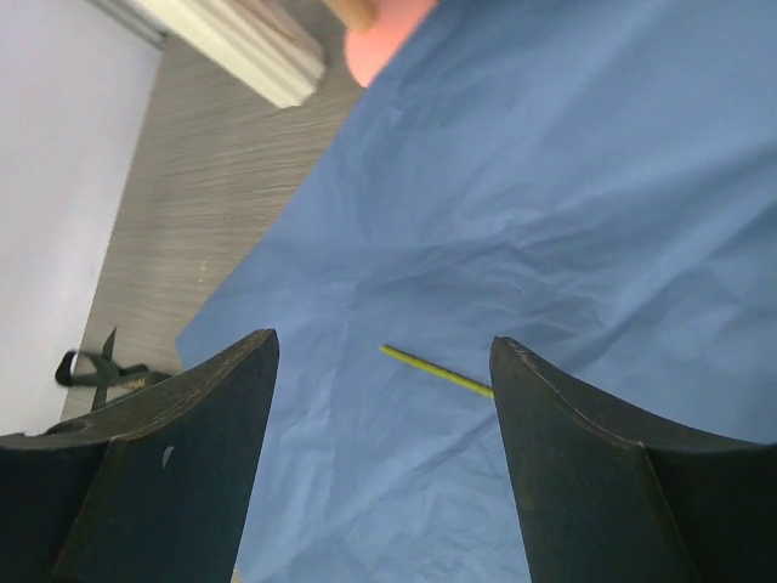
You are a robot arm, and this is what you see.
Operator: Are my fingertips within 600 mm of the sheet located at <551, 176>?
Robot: yes
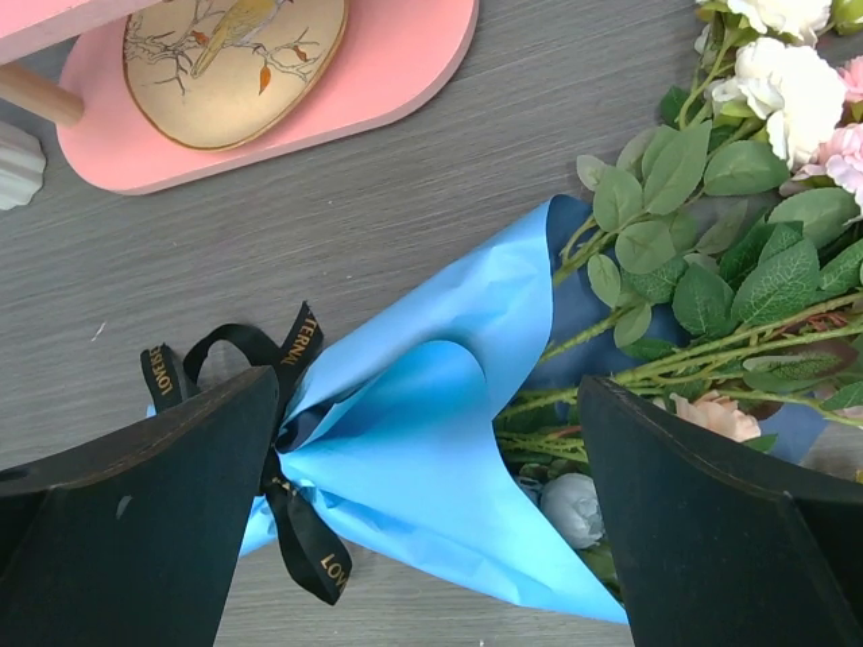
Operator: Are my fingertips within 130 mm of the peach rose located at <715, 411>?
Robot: no
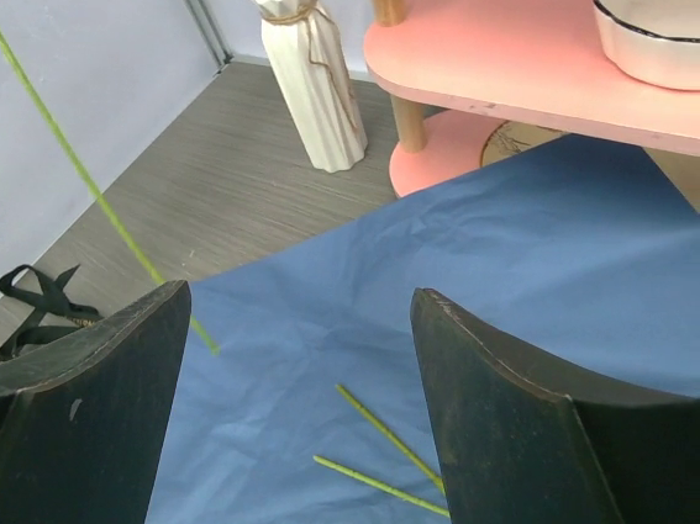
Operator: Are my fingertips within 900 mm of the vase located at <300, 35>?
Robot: yes
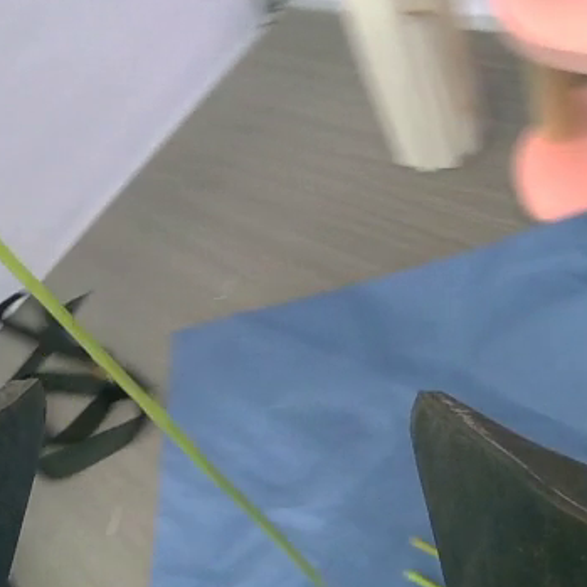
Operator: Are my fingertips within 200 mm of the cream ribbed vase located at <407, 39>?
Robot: no
